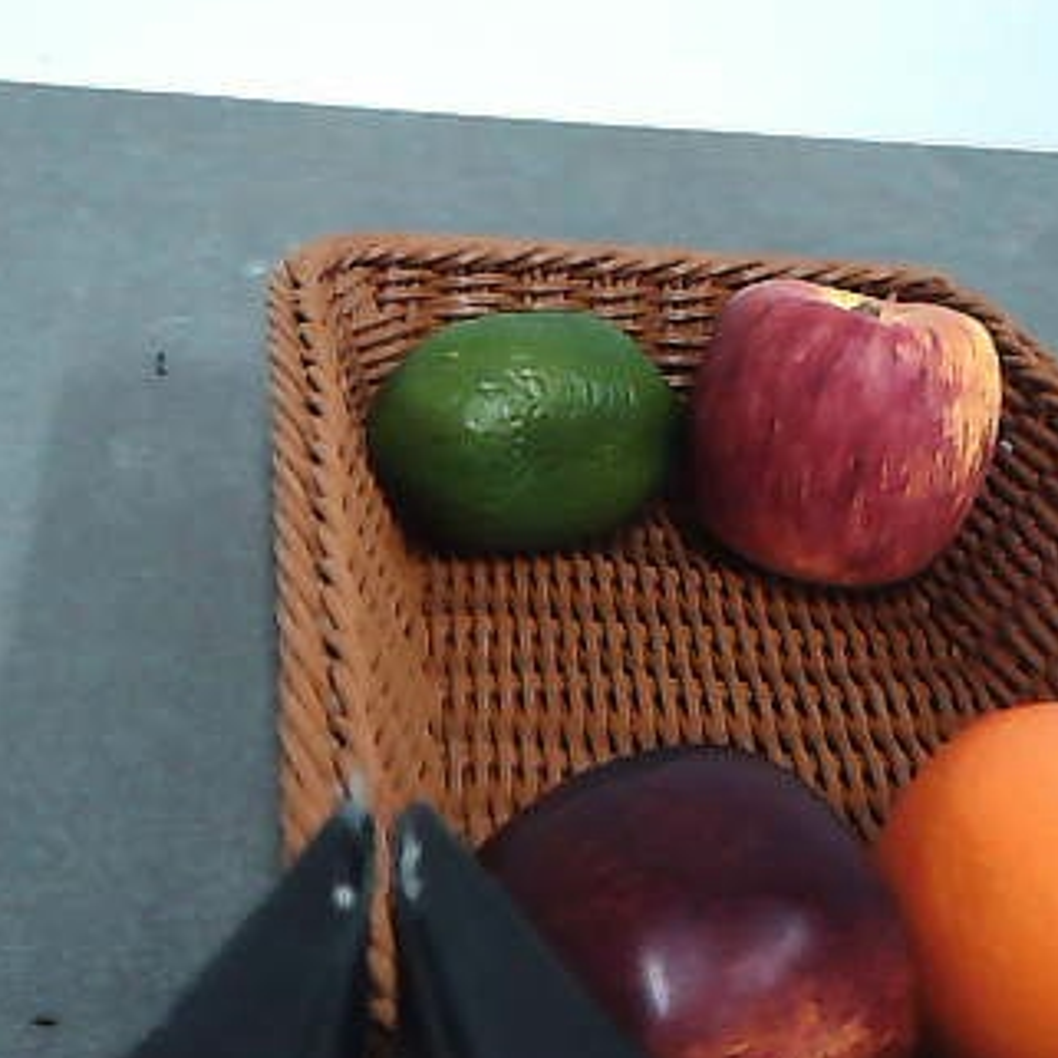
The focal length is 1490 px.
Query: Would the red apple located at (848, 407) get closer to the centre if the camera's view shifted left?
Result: No.
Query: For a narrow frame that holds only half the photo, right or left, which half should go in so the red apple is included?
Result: Right.
